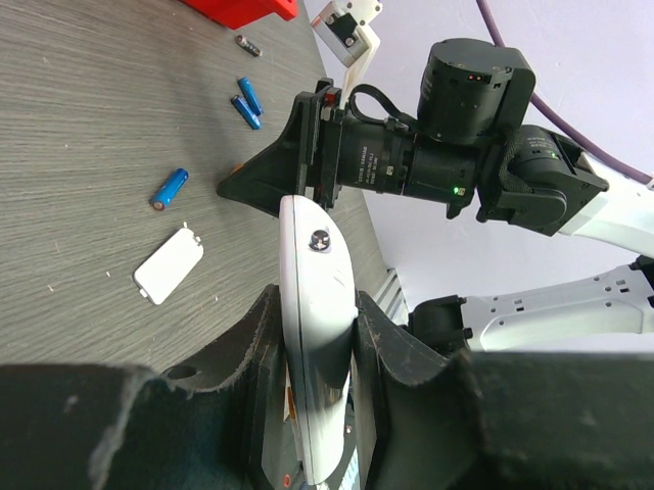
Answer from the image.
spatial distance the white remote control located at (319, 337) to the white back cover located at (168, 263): 20.0 cm
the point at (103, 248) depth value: 23.4 cm
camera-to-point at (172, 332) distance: 26.5 cm
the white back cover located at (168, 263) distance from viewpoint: 27.1 cm
